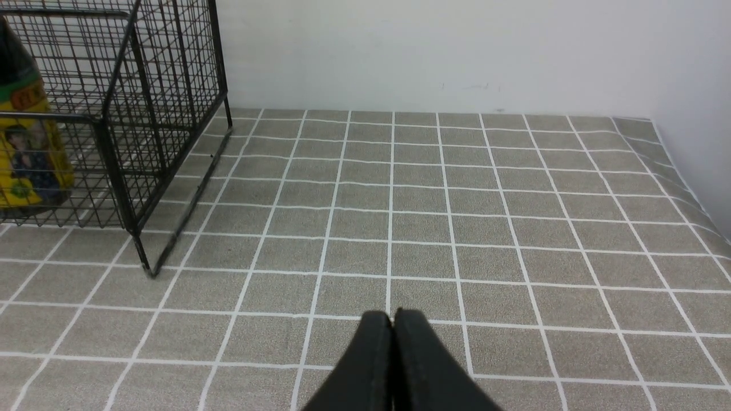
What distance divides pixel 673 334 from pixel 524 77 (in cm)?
33.4

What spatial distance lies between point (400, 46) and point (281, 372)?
0.38 m

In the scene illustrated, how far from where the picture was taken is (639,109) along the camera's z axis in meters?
0.59

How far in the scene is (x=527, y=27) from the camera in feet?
1.76

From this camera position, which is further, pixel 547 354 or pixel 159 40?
pixel 159 40

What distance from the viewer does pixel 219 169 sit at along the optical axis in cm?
47.8

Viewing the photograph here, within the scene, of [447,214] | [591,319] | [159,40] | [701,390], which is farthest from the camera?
[159,40]

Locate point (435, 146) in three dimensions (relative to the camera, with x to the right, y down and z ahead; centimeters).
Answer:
(6.0, -7.0, 52.5)

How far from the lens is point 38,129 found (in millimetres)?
357

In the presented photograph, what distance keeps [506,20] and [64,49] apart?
0.46 m

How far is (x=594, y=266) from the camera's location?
378mm

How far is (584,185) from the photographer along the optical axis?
47.0 cm

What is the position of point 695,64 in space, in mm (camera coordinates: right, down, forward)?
(341, -161, 555)

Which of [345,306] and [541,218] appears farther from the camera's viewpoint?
[541,218]

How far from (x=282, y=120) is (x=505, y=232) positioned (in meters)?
0.28

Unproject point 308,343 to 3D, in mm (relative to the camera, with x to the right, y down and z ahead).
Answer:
(-41, 77, 310)

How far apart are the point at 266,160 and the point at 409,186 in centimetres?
13.9

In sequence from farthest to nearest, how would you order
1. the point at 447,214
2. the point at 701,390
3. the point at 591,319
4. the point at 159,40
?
the point at 159,40
the point at 447,214
the point at 591,319
the point at 701,390

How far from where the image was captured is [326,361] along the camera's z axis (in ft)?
0.99

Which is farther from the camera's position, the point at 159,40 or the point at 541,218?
the point at 159,40

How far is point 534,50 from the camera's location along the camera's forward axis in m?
0.55

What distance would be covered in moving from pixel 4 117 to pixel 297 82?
12.45 inches

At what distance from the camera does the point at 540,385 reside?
0.29m
